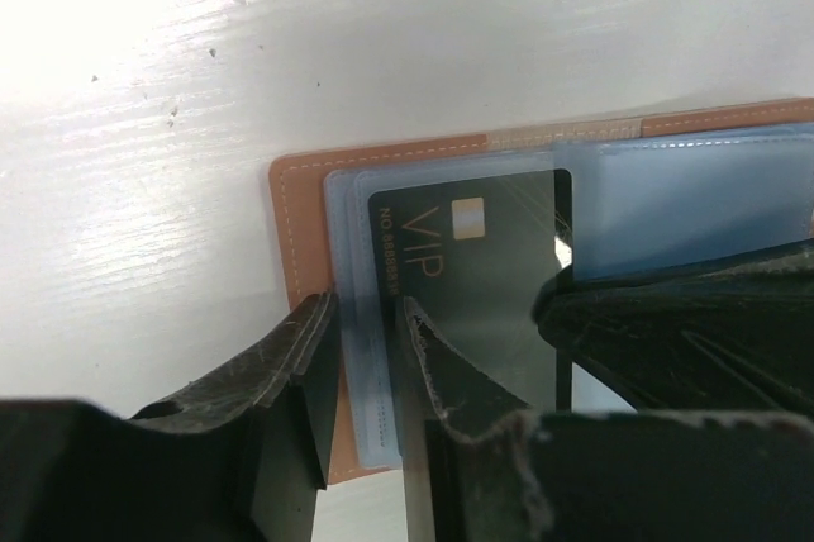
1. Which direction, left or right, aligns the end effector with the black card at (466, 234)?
Right
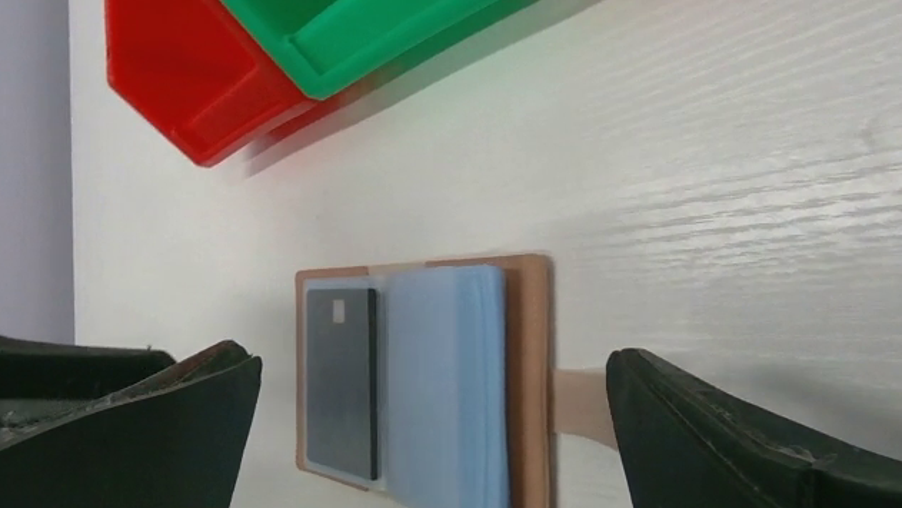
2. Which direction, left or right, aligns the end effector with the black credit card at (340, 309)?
Left
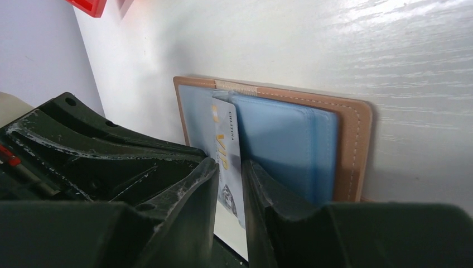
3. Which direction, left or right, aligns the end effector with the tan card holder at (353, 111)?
Right
